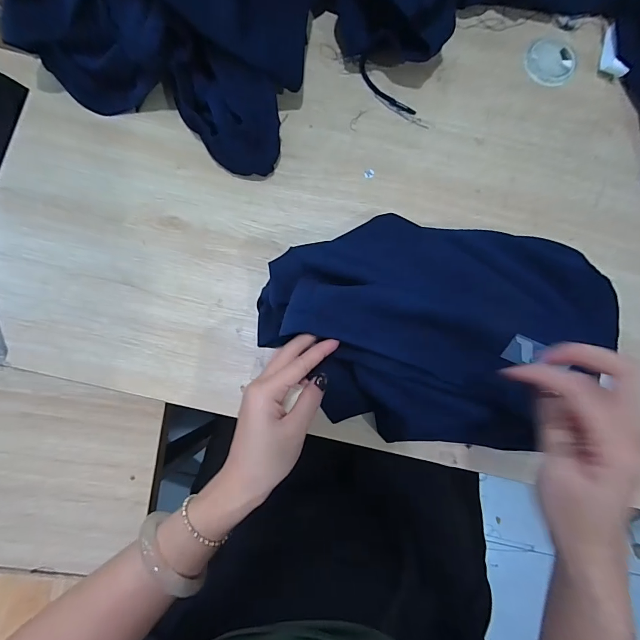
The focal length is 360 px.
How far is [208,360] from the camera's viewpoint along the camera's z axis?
384 mm

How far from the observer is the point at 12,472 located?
1.317 feet

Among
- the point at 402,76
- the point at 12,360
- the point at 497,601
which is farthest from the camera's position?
the point at 497,601

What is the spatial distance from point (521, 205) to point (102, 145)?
1.607 ft

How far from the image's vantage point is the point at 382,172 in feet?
1.375

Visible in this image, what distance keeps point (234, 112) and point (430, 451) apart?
15.82 inches

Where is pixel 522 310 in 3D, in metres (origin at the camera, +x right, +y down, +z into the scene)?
(0.184, -0.009, 0.325)

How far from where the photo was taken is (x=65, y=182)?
406 millimetres

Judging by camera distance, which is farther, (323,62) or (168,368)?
(323,62)

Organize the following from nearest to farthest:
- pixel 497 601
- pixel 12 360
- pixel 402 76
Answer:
pixel 12 360
pixel 402 76
pixel 497 601

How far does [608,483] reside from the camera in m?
0.215

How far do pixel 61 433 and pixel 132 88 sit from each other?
0.396m

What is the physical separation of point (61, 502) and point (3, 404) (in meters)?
0.130

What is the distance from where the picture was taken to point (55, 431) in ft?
1.333

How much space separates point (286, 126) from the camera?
42.3 cm

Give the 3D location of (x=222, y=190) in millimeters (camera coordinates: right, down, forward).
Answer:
(-111, -148, 408)

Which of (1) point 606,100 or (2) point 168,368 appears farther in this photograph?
(1) point 606,100

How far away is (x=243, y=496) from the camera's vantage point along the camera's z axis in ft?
0.907

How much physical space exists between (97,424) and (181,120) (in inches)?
14.29

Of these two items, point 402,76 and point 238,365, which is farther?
point 402,76

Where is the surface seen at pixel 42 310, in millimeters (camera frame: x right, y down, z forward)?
(-300, -11, 386)

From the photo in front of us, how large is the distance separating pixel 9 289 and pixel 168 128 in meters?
0.251

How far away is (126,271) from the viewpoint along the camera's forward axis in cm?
39.4
